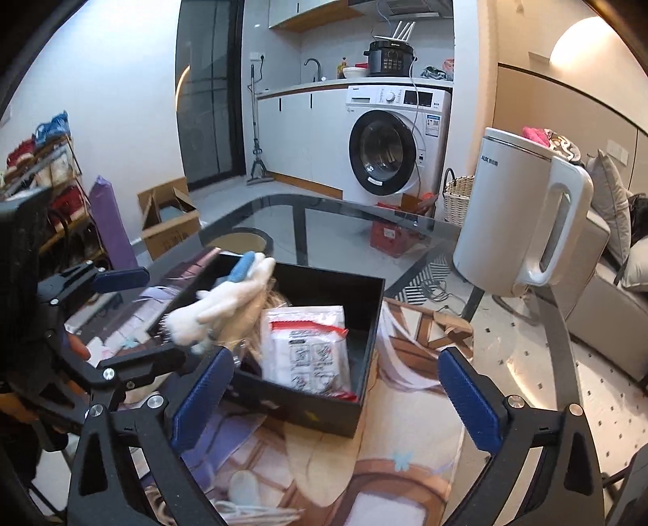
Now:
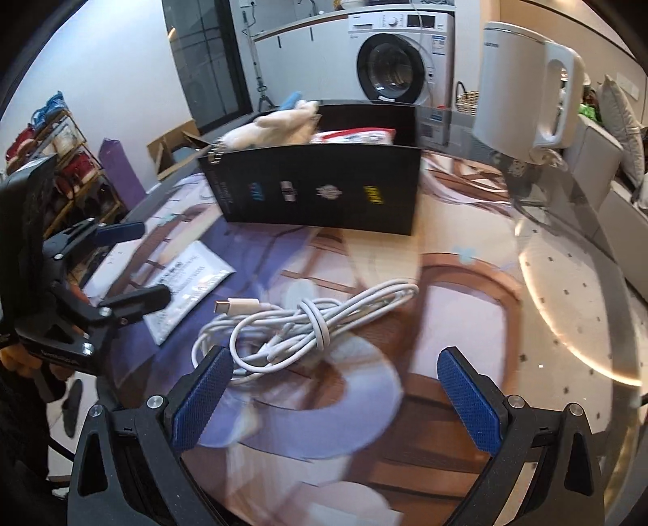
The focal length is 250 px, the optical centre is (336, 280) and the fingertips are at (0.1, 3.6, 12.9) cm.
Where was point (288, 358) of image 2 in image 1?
out of view
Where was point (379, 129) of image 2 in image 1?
[333, 315]
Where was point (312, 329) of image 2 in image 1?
out of view
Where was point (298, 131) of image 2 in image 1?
[247, 310]
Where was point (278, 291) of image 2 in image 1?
[226, 479]
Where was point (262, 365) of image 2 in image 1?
out of view
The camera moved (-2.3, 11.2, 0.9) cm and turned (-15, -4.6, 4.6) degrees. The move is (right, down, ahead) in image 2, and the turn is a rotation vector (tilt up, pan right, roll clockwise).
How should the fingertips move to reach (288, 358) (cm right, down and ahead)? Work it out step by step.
Same point in image 1: out of view, so can't triangulate
Depth ~ 12.4 cm
Right of the camera ~ -2.5 cm
Down from the camera ~ 4.1 cm
From the fingertips = (right, down, depth) - fingertips = (-2.5, 4.1, 12.4) - (0.1, 3.6, 12.9) = (-2.6, 0.5, -0.5) cm
Would closing now pinch that exact spot? maybe
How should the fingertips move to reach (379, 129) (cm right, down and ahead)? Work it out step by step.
Same point in image 1: (333, 315)
Lens distortion: too large to triangulate
Depth ~ 17.4 cm
Right of the camera ~ 3.6 cm
Down from the camera ~ -12.3 cm
From the fingertips = (right, down, depth) - fingertips = (3.6, -12.3, 17.4) - (0.1, 3.6, 12.9) = (3.5, -15.9, 4.5) cm
Would closing now pinch that exact spot? no
